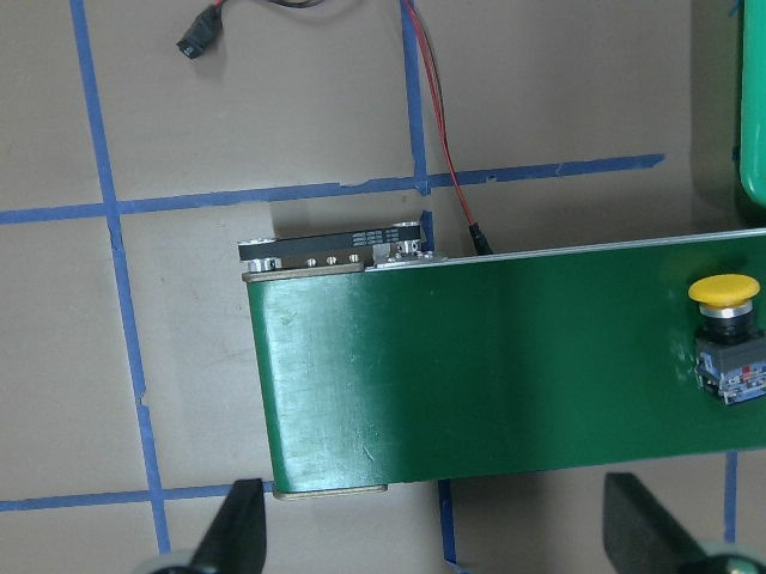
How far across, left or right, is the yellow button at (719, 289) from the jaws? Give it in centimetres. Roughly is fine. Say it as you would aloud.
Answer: right: twenty centimetres
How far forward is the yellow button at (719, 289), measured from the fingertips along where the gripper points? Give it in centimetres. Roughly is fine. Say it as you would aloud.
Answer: twenty centimetres
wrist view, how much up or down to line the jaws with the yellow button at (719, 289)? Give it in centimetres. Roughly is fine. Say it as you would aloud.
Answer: up: four centimetres
